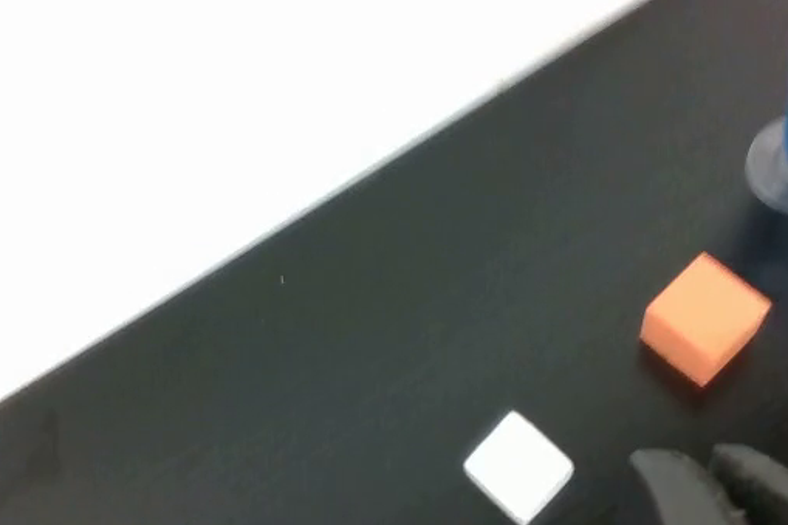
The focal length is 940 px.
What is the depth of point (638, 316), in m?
0.478
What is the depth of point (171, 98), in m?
0.441
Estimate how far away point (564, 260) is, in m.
0.501
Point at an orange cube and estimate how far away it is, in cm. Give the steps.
Pixel: (709, 312)
Edges: (668, 361), (736, 275)
Span in pixels = √((736 - 668)² + (361 - 275)²) = 110 px
True span ≈ 5.3 cm
Depth = focal length × true span / span in pixels = 940 × 5.3 / 110 = 45.3 cm
